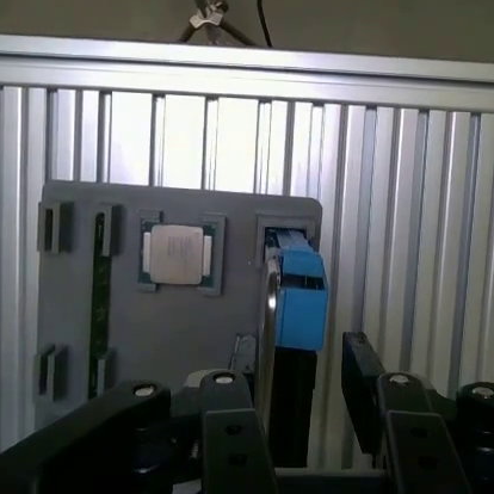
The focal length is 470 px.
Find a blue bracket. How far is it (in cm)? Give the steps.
Pixel: (303, 297)
Opposite edges: (279, 291), (327, 287)
Apparent span = sqrt((327 - 279)**2 + (291 - 287)**2) = 48 px
Physical span ~ 2.1 cm
Depth = focal length * physical span / apparent span = 470 * 2.1 / 48 = 20.6 cm
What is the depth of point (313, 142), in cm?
35.3
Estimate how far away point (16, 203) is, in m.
0.35
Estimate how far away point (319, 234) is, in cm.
35.5
